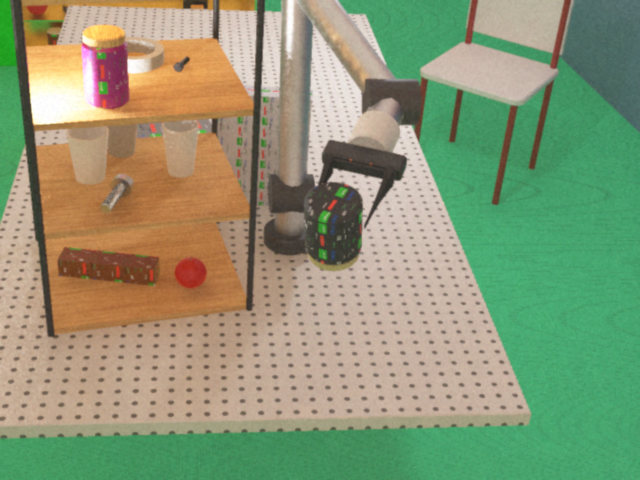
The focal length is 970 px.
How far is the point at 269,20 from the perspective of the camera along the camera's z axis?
10.196ft

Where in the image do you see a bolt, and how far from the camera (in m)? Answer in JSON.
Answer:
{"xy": [118, 191], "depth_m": 1.684}

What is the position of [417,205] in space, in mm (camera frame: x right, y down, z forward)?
(221, -78, 2189)

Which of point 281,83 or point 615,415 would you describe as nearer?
point 281,83

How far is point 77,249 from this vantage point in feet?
6.093

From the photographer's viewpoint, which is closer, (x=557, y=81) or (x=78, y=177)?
(x=78, y=177)

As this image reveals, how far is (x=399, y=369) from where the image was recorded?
1.706m

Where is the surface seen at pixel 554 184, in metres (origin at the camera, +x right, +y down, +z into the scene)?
(0.976, -0.231, 4.024)

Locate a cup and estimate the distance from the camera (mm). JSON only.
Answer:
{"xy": [88, 153], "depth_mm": 1703}

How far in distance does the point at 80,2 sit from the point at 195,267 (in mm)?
576

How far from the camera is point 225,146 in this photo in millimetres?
2061

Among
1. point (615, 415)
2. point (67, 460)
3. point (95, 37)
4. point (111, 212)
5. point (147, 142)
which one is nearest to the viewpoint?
point (95, 37)

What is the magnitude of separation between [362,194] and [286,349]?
591 millimetres

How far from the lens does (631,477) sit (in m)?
2.648

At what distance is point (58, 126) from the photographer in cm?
150.8

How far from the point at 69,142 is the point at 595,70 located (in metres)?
3.725

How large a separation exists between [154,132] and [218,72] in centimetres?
65.6

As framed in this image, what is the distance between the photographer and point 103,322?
5.700 ft

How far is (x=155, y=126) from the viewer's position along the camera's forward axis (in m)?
2.354
